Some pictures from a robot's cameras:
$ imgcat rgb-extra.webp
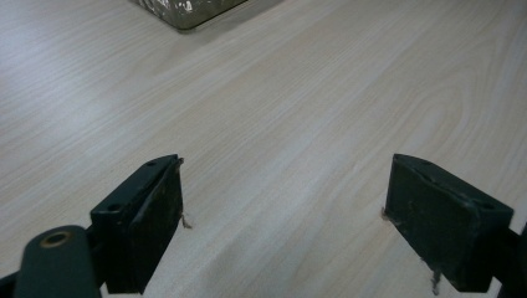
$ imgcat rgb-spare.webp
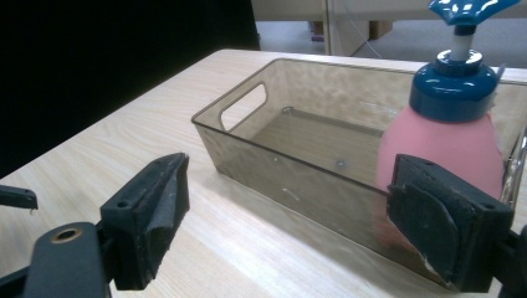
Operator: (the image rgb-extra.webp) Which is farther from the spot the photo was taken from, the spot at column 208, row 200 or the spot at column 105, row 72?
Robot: the spot at column 105, row 72
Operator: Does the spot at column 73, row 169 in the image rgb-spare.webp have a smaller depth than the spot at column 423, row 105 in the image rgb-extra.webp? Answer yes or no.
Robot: no
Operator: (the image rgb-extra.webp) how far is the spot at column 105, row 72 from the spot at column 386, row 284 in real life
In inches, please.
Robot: 9.4 inches
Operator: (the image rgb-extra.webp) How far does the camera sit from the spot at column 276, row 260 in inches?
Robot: 5.0 inches
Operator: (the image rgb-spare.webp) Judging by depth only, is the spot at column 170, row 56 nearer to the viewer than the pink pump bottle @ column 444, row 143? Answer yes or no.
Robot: no
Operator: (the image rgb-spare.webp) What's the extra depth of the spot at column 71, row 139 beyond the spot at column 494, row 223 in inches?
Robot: 16.6 inches
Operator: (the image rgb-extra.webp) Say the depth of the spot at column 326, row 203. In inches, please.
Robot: 5.6 inches
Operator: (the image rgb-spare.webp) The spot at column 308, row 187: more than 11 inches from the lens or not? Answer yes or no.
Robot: no
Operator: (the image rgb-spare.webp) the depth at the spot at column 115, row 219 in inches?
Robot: 2.5 inches
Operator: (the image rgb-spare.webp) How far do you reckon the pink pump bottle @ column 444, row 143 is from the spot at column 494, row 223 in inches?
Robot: 3.6 inches
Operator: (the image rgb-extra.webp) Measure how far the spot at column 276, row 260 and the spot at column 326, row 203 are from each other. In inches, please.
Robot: 1.6 inches
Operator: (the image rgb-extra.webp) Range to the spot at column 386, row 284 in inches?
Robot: 4.7 inches
